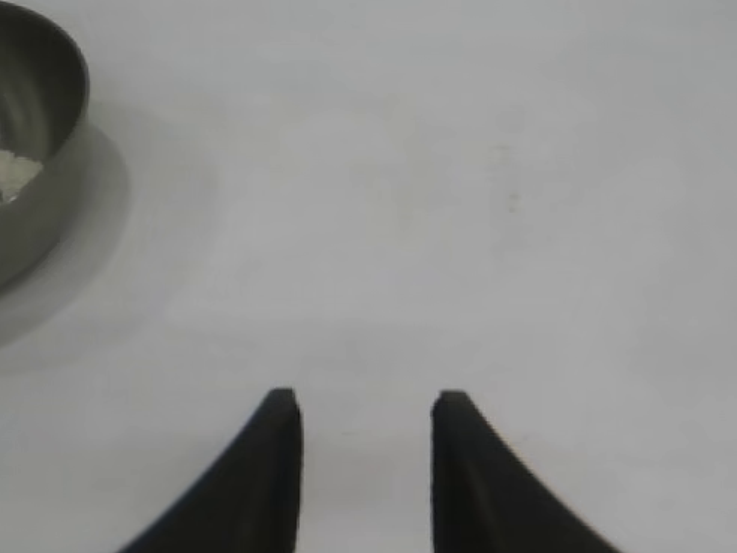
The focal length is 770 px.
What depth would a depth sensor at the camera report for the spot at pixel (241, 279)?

38.8cm

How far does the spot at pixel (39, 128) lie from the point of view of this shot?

42.3cm

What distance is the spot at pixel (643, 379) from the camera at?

35.7cm

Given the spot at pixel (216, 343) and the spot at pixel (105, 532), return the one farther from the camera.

The spot at pixel (216, 343)

